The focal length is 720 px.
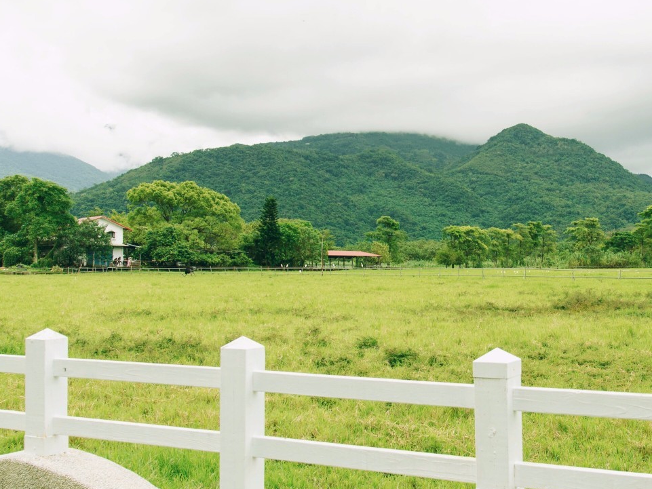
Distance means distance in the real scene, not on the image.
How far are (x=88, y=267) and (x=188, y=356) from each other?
6947 cm

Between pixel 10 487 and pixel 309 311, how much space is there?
18.8 m

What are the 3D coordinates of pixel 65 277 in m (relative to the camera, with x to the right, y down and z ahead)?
(-18.79, 2.47, 58.52)

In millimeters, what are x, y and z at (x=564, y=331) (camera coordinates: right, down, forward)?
(5717, 2117, 16529)

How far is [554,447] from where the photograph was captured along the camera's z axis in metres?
7.37

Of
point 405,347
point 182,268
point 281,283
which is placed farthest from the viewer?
point 182,268

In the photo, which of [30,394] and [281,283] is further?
[281,283]

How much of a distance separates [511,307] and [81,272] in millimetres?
55115

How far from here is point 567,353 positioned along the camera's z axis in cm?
1342

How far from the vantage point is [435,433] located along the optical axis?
813 cm

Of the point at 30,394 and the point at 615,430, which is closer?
the point at 30,394

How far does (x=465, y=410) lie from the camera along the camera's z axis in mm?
10015

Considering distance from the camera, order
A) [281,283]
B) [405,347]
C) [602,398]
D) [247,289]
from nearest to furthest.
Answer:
[602,398]
[405,347]
[247,289]
[281,283]

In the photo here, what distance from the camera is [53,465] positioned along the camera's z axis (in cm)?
452

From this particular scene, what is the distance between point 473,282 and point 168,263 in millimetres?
48226

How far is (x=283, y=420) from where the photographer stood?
30.3ft

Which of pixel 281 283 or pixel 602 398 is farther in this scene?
pixel 281 283

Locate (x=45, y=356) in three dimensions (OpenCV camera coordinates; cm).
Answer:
(-161, 67, 467)

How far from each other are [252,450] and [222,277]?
52717mm

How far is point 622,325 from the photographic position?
1731 cm

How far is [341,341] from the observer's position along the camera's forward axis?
51.9 ft

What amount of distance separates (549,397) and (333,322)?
1709 cm

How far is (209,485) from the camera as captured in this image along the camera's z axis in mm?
6905
